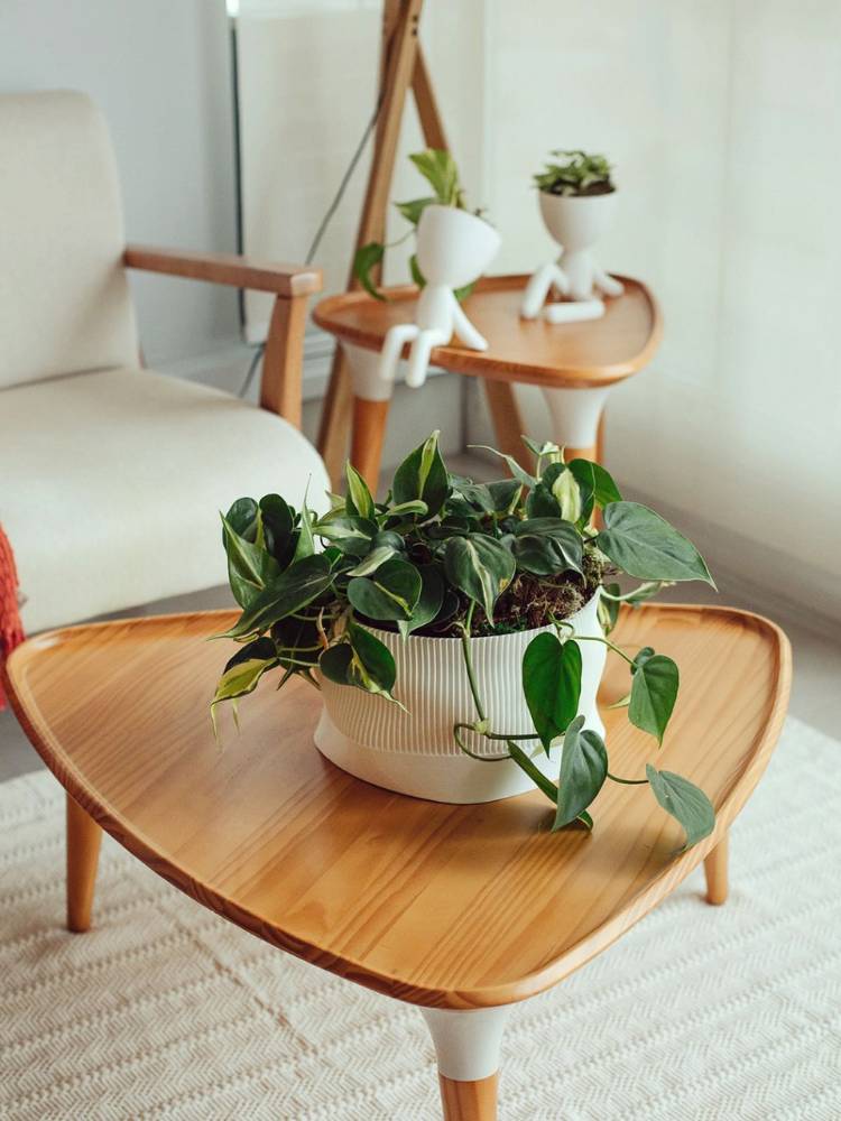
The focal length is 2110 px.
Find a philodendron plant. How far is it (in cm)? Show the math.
Pixel: (467, 598)
Edge pixels: (224, 537), (675, 665)
Apparent size = sqrt((675 - 224)**2 + (665 - 537)**2) = 469 px
True size ~ 35.9 cm
Depth = focal length * true size / apparent size = 2110 * 35.9 / 469 = 161.5 cm
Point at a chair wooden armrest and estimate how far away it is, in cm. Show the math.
Pixel: (283, 311)
Edge pixels: (128, 246), (303, 358)
Apparent size = sqrt((303 - 128)**2 + (358 - 246)**2) = 208 px
True size ~ 22.9 cm
Depth = focal length * true size / apparent size = 2110 * 22.9 / 208 = 232.3 cm
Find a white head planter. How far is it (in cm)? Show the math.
Pixel: (437, 303)
Edge pixels: (408, 383), (467, 211)
Apparent size = sqrt((467 - 408)**2 + (383 - 211)**2) = 182 px
True size ~ 20.0 cm
Depth = focal length * true size / apparent size = 2110 * 20.0 / 182 = 231.9 cm
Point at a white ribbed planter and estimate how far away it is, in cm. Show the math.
Pixel: (445, 705)
Edge pixels: (322, 752), (602, 667)
Apparent size = sqrt((602 - 322)**2 + (752 - 667)**2) = 293 px
True size ~ 22.6 cm
Depth = focal length * true size / apparent size = 2110 * 22.6 / 293 = 162.8 cm
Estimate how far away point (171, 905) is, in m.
1.976
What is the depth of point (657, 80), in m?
2.574
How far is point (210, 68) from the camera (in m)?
2.656
